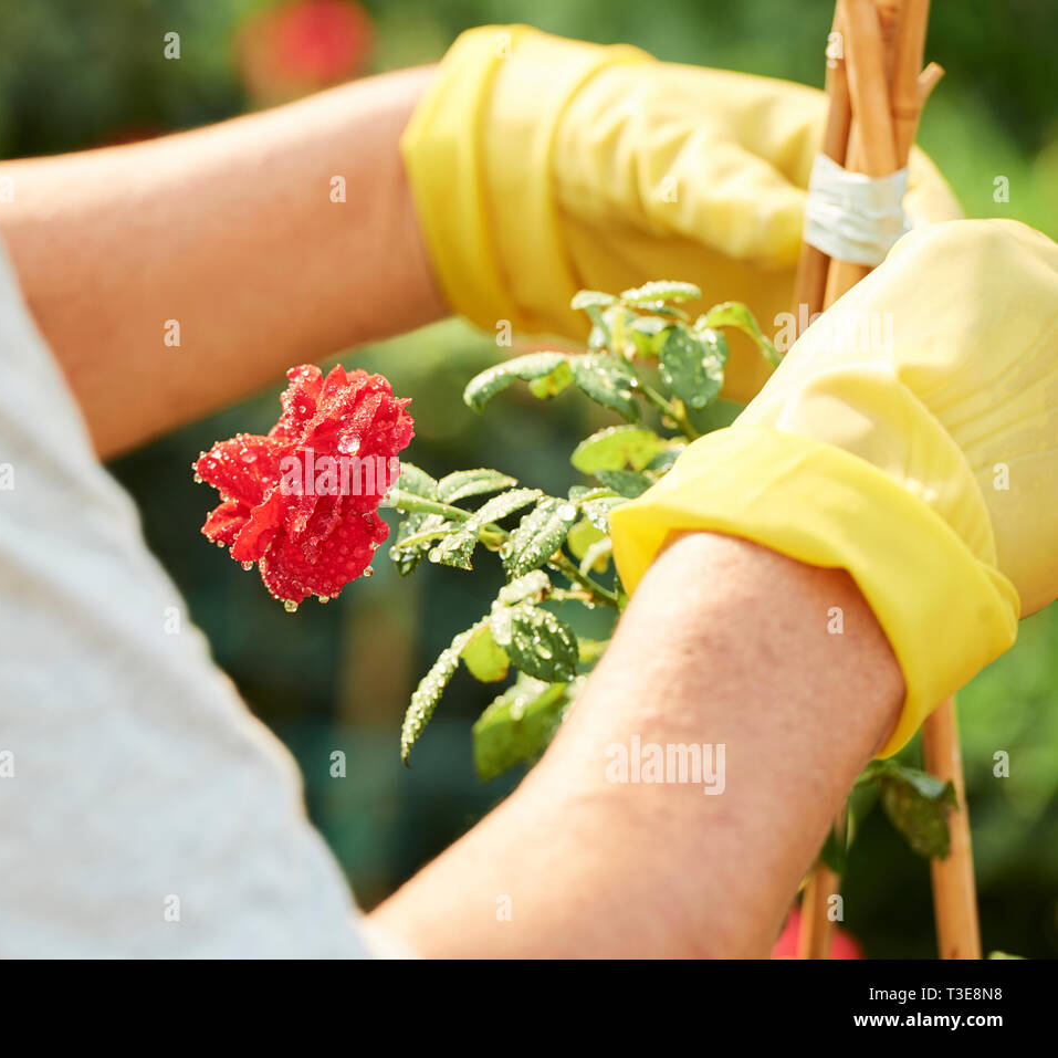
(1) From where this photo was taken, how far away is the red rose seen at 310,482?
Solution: 531 millimeters
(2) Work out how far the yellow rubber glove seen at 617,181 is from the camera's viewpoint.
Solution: 670 millimeters
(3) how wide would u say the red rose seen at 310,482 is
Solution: 65 millimeters
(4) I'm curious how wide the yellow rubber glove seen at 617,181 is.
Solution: 108 millimeters
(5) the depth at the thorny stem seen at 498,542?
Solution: 567 millimeters
